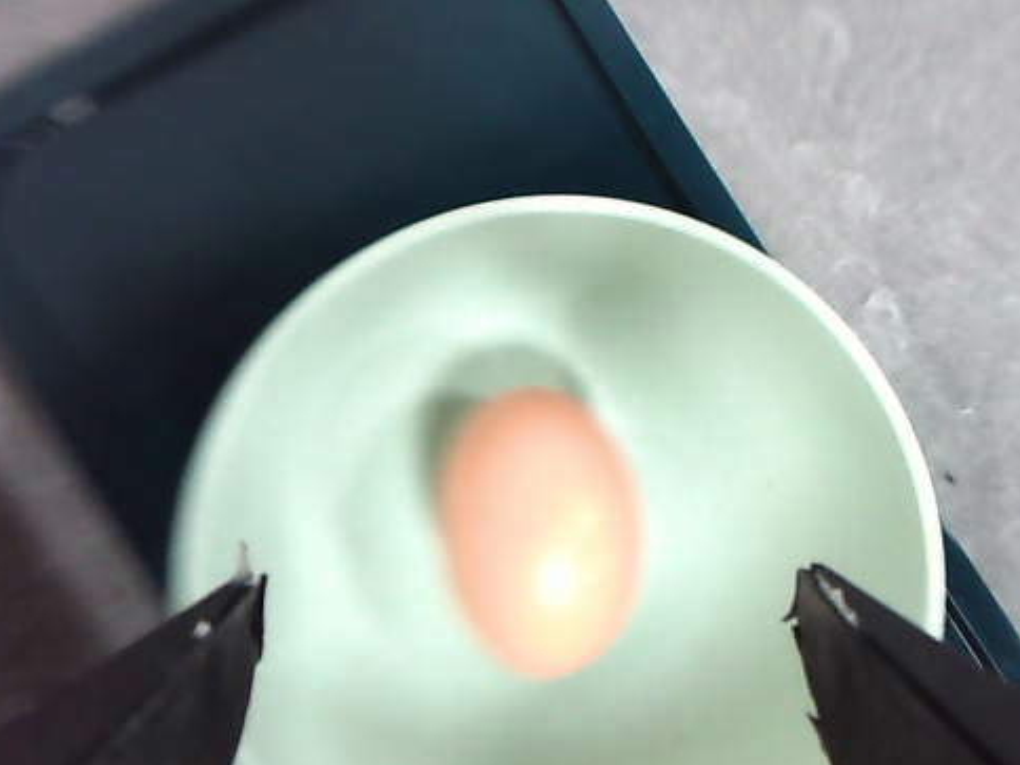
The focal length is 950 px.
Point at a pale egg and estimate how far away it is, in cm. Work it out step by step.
Position in the image: (540, 506)
Edges: (515, 390), (571, 671)
Apparent size = √((571 − 515)² + (671 − 390)²) = 287 px
Real size ≈ 6.3 cm
Distance from the camera = focal length × real size / apparent size = 950 × 6.3 / 287 = 20.9 cm
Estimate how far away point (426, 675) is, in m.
0.223
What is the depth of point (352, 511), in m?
0.222
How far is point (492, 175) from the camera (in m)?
0.236
